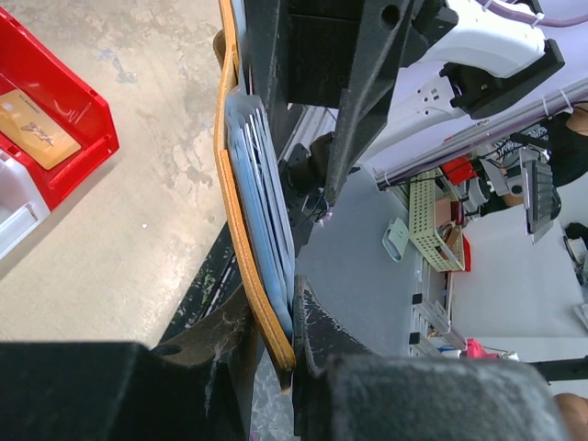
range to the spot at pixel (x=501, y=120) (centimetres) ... 80
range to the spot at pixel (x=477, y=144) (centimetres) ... 84
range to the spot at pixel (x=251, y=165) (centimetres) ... 10
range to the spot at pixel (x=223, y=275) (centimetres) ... 54
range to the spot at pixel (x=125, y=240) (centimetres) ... 45
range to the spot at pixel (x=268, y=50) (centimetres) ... 15
